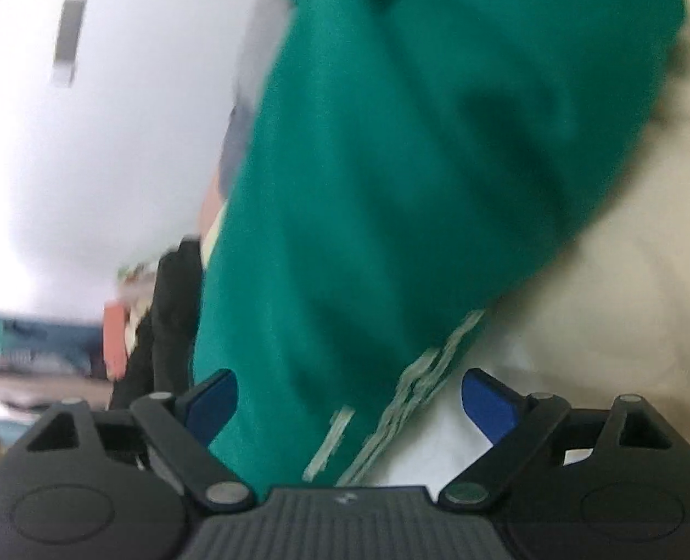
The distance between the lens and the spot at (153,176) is 166.0 centimeters.
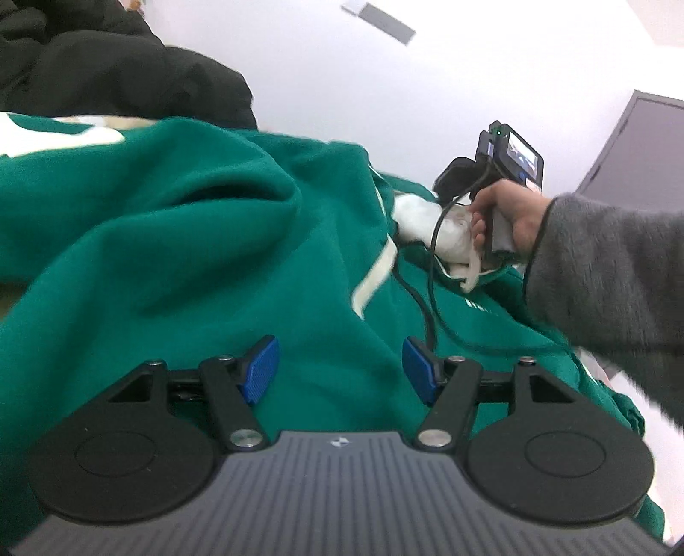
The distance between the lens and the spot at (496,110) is 131.9 centimeters.
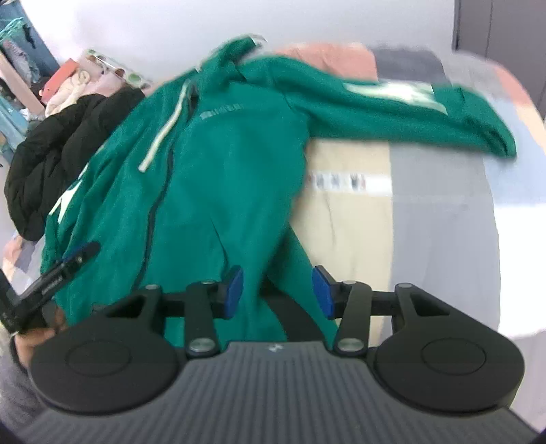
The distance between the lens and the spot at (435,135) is 29.0 centimeters.
